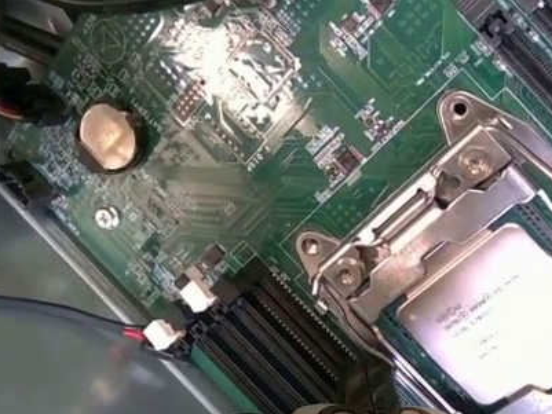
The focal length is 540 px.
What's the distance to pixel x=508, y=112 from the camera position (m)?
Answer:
0.132 m from the camera.
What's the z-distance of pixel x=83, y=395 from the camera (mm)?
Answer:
Roughly 157 mm.
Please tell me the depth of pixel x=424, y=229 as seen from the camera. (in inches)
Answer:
Roughly 5.5 in from the viewpoint.
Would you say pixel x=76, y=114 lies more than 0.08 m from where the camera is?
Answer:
Yes
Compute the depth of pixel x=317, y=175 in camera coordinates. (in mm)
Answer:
That's 155 mm.
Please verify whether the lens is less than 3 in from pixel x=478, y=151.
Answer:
No
